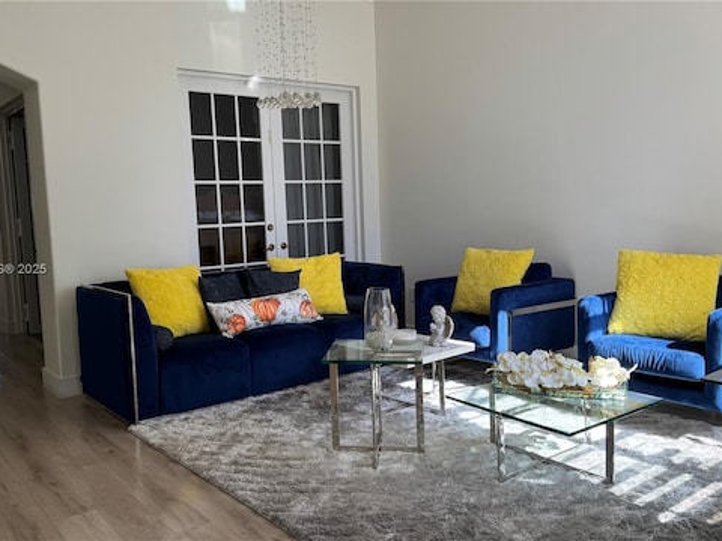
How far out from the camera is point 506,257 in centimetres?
477

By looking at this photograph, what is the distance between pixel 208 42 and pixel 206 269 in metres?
1.75

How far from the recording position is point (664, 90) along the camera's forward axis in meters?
4.22

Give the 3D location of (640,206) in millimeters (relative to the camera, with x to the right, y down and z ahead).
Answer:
(1798, -413, 4404)

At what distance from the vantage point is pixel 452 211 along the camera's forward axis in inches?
222

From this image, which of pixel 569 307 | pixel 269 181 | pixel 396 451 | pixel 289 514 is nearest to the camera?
pixel 289 514

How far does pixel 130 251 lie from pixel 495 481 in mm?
3010

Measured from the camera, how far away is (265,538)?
97.7 inches

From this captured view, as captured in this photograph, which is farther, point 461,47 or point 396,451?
point 461,47

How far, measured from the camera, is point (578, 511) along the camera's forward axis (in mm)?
2626

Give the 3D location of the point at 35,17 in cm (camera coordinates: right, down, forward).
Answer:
(-208, -162, 422)

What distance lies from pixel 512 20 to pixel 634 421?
3.02 metres

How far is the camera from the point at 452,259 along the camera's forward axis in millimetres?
5694

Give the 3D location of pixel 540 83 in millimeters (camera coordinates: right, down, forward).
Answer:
(1293, -1349, 4889)

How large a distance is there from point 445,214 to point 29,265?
405 centimetres

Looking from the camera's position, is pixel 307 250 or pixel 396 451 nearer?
pixel 396 451

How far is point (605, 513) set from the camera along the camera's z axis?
261cm

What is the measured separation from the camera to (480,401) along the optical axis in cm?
300

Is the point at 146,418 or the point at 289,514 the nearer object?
the point at 289,514

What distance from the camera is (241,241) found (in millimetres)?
5556

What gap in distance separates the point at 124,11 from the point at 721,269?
4.19 metres

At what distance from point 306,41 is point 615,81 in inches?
99.9

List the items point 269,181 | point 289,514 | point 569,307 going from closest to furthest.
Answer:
point 289,514 < point 569,307 < point 269,181
